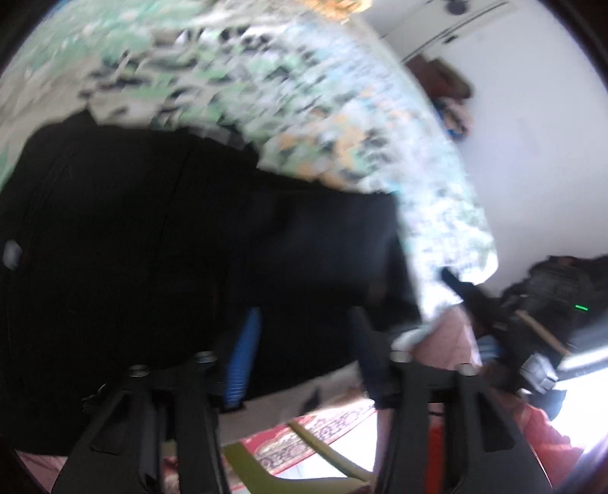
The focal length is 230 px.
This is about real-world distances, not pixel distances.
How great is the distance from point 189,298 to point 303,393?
0.132 meters

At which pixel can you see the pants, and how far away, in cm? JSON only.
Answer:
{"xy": [171, 243], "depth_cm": 15.5}

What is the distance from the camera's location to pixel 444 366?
0.942ft

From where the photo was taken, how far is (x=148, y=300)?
13.6 cm

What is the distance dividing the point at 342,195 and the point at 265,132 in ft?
0.406

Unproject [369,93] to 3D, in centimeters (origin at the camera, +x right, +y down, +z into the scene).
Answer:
(16.2, -37.3, 44.8)

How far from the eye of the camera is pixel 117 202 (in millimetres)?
135

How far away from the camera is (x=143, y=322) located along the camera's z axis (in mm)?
130

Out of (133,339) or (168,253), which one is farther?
(168,253)

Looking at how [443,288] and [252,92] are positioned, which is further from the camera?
[443,288]

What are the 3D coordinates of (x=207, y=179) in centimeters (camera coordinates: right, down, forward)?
(-7.9, -6.1, 18.2)

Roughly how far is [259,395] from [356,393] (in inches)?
4.93

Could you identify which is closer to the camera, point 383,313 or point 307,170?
point 383,313

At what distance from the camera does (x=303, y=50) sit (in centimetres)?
36.7

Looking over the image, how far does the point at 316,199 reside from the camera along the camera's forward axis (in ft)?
0.714

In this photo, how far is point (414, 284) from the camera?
29.2cm

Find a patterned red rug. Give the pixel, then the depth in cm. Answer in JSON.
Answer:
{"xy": [292, 449], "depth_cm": 57.4}

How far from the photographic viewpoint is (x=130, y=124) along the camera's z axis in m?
0.165

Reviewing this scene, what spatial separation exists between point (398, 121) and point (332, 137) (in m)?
0.306
